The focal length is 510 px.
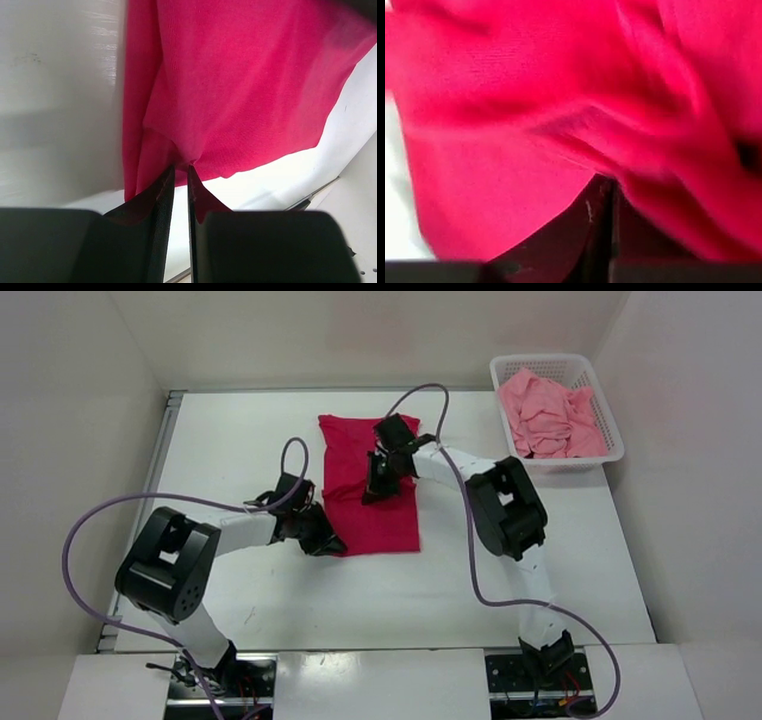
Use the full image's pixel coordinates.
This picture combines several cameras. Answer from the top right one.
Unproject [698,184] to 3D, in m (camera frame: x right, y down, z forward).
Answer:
(0.027, 0.009, 0.108)

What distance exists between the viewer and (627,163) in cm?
12.2

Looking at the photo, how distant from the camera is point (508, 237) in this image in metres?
0.196

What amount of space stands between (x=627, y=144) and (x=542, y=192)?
0.055 m

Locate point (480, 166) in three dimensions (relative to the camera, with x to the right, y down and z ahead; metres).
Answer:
(-0.032, 0.009, 0.184)

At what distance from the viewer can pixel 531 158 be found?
0.162m

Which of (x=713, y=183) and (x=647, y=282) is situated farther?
(x=713, y=183)

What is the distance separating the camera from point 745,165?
0.356ft

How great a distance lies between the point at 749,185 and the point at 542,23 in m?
0.064

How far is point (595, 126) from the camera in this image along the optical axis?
0.128 metres

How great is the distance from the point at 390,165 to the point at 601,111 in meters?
0.163

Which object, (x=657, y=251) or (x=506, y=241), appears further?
(x=506, y=241)

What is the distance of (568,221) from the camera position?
102 mm

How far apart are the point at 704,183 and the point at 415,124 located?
9.9 cm

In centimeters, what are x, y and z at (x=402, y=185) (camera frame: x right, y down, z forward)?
(-8.2, 2.1, 25.9)

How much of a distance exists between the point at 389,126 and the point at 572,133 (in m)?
0.129

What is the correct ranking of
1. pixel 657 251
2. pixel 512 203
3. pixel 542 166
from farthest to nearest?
pixel 512 203 > pixel 542 166 > pixel 657 251

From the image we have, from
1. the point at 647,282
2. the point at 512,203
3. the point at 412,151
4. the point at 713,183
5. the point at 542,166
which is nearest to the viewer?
the point at 647,282

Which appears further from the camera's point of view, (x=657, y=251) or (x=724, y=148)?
(x=724, y=148)

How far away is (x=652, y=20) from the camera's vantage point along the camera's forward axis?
110mm

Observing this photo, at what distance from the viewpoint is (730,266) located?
34 millimetres

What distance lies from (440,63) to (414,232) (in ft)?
0.508

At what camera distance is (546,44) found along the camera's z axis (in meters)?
0.128
